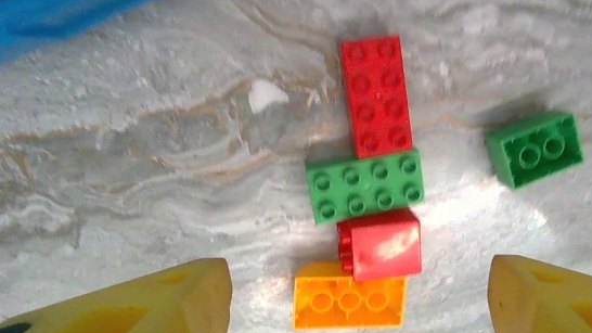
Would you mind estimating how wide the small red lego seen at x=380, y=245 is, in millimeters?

46 millimeters

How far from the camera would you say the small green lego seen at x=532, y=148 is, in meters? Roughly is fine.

0.25 meters

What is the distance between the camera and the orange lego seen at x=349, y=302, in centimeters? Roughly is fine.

24 centimeters

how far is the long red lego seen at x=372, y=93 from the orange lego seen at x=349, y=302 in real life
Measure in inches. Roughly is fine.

5 inches

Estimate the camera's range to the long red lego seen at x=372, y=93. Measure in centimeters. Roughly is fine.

23 centimeters

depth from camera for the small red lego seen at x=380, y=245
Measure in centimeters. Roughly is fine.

23 centimeters

